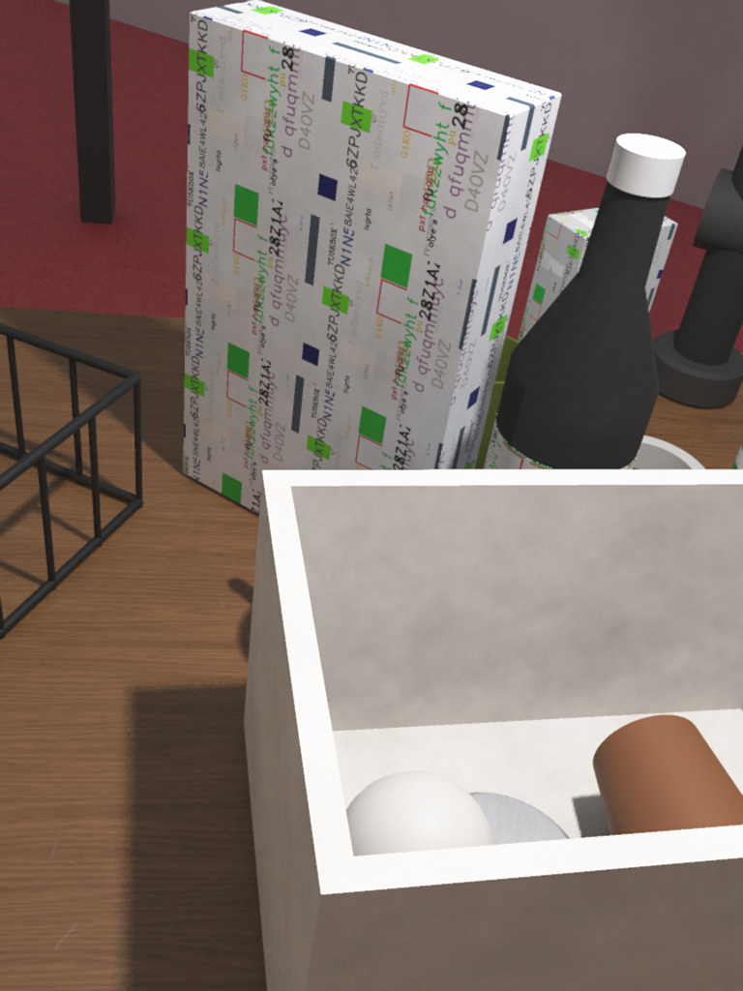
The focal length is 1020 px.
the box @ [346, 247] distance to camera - 21.3 in
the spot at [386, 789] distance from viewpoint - 16.0 in
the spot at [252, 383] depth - 24.8 in
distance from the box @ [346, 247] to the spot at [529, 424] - 5.4 in
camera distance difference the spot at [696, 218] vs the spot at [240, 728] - 108.3 in
